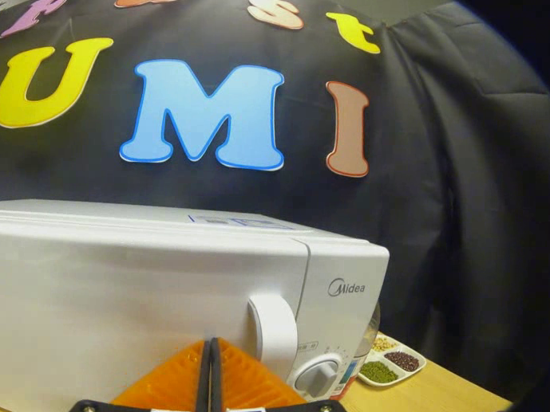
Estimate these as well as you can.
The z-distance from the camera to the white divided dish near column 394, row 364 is 309 mm.
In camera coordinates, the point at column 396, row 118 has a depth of 681 mm.
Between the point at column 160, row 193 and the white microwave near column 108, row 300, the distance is 382 mm.
